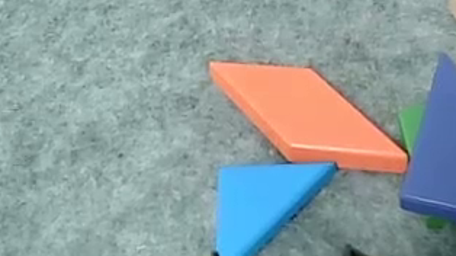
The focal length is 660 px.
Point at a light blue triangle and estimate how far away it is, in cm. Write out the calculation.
Location: (260, 207)
Edge pixels: (223, 167), (283, 227)
Size in the image = sqrt((283 - 223)^2 + (227 - 167)^2) = 85 px
Actual size: about 2.5 cm
Depth = focal length * actual size / size in the image = 660 * 2.5 / 85 = 19.4 cm
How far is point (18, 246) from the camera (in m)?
0.183
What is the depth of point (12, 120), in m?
0.204
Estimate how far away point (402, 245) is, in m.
0.171
